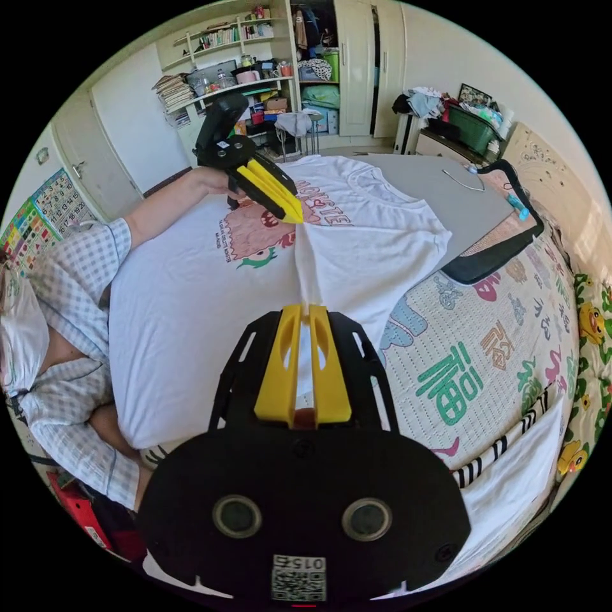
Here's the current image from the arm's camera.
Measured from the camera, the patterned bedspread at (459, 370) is 19.6 cm away.
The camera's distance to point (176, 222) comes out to 35.1 cm.
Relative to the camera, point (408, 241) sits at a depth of 28.0 cm.
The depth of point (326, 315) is 10.6 cm.
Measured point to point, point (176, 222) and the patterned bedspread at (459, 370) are 65.3 cm apart.
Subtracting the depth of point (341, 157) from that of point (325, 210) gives -10.4 cm.
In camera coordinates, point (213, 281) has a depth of 26.9 cm.
